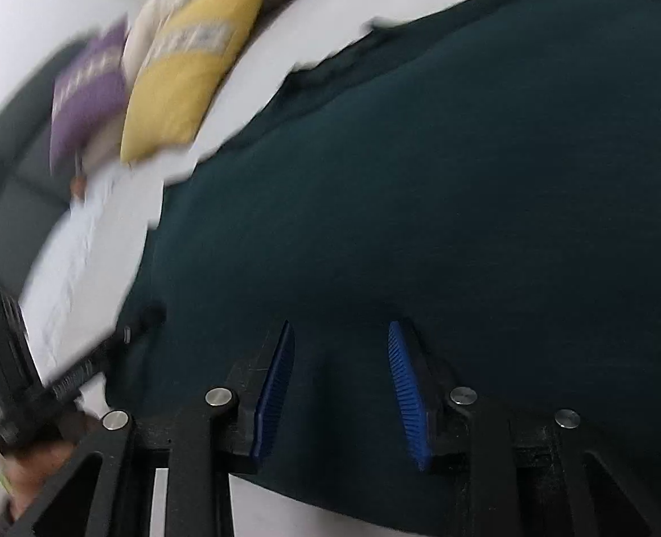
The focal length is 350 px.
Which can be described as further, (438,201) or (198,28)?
(198,28)

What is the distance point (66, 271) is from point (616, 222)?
1067 mm

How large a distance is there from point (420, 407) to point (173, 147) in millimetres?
491

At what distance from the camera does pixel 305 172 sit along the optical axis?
0.183 metres

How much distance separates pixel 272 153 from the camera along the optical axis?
0.215 metres

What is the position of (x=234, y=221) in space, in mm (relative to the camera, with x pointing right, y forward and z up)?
(-60, 214, 29)

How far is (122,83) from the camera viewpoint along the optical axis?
2.437 ft

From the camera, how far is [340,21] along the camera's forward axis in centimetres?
27.0

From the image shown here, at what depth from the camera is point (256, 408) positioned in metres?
0.078

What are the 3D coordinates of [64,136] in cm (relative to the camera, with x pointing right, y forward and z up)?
(-77.6, 75.2, 36.0)

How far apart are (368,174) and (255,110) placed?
7.41 inches

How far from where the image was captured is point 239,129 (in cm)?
27.8

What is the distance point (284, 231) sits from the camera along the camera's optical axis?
17.7 centimetres

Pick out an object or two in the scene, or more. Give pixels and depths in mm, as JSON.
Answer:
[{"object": "garment", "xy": [495, 172], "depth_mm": 116}]

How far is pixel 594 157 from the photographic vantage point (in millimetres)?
91

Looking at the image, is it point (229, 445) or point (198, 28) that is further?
point (198, 28)

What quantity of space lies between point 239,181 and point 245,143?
4.8 cm

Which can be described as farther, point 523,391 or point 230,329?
point 230,329
